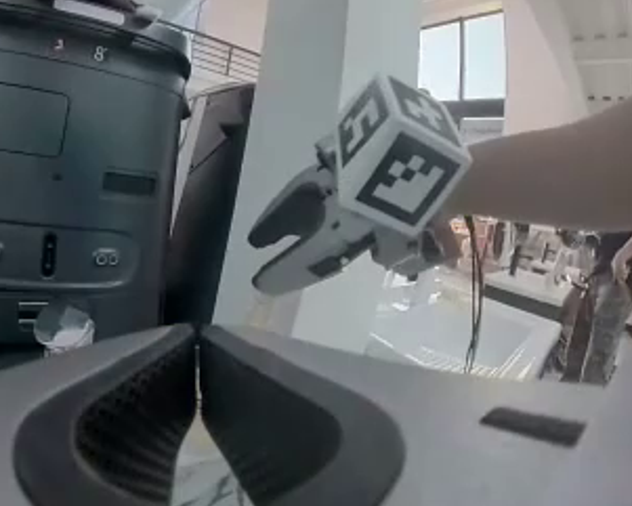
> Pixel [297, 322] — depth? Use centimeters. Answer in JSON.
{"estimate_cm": 50}
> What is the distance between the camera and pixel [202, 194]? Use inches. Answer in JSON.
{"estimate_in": 38}
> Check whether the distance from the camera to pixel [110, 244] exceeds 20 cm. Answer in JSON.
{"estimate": true}
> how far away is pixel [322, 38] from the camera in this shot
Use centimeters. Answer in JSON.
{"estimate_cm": 44}
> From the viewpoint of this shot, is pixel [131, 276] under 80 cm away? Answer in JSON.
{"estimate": true}
